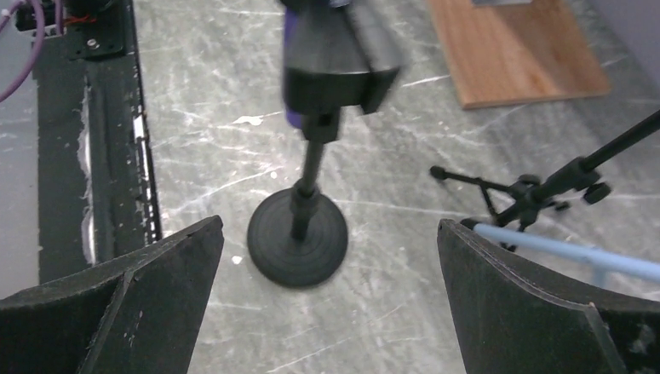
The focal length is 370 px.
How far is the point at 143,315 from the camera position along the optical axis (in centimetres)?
9.4

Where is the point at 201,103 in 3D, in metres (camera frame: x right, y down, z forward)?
(-0.166, -0.108, 0.479)

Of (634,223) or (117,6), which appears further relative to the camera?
(117,6)

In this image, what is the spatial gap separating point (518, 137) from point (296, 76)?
447mm

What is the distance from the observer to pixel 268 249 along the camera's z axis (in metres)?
0.397

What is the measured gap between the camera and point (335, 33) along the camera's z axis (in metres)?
0.119

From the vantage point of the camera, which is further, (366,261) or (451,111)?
(451,111)

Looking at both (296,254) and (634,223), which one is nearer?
(296,254)

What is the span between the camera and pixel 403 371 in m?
0.368

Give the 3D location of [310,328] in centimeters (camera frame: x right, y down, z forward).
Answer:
(-2.0, 14.4, 38.0)

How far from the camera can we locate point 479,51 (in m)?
0.517

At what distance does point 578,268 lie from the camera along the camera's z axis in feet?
1.361

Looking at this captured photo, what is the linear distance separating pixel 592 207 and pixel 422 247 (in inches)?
8.93

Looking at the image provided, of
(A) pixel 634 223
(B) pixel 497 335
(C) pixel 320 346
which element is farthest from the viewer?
(A) pixel 634 223

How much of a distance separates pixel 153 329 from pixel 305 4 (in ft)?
0.366

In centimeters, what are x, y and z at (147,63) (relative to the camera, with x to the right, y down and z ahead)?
(-24.6, -16.7, 50.0)

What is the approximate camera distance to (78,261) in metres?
0.393

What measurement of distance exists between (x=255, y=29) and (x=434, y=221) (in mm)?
367

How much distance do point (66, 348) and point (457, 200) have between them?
425 mm

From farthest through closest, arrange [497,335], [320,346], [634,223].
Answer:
[634,223], [320,346], [497,335]

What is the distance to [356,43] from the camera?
4.66 inches

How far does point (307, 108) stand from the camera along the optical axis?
131mm
